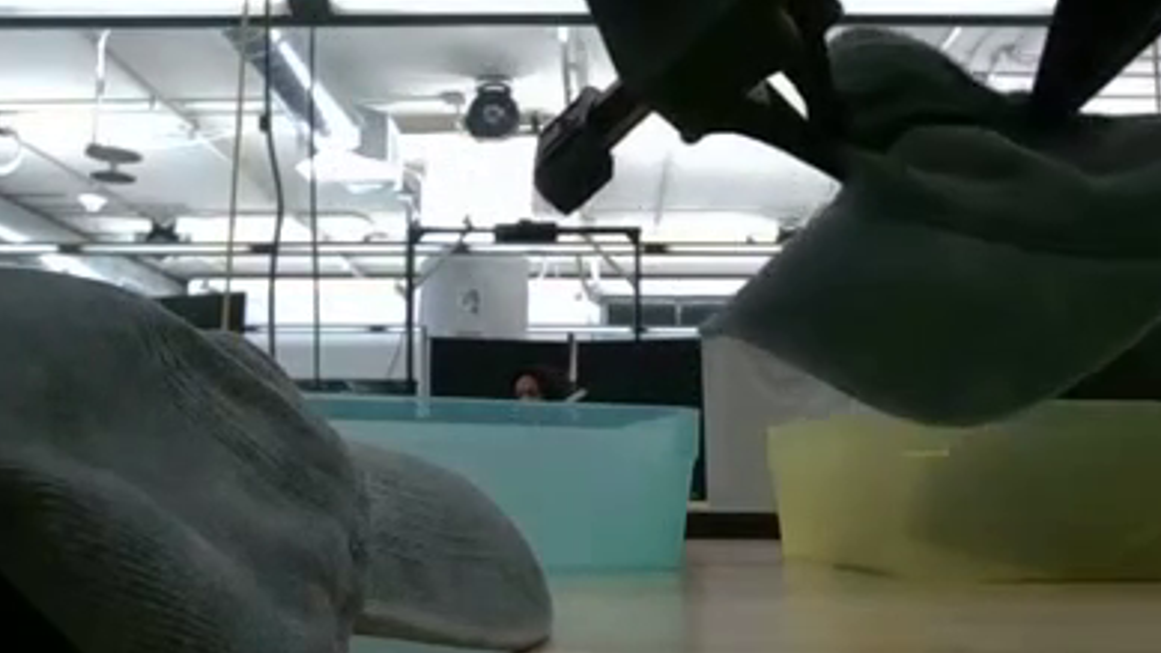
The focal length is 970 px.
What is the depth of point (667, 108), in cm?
30.2
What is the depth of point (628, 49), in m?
0.300
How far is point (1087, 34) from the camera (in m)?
0.396
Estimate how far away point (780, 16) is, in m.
0.291
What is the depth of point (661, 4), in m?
0.296
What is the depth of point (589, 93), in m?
0.378
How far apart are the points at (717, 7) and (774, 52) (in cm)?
2.6
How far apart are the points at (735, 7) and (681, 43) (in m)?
0.018
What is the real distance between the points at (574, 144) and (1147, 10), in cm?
23.1
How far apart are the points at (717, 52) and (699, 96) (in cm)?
1.6
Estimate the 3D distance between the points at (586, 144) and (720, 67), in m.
0.081
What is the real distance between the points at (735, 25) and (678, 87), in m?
0.025
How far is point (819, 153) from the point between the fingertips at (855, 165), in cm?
2.1
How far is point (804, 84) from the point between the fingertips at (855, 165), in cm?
4.9
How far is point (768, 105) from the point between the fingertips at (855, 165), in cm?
5.1
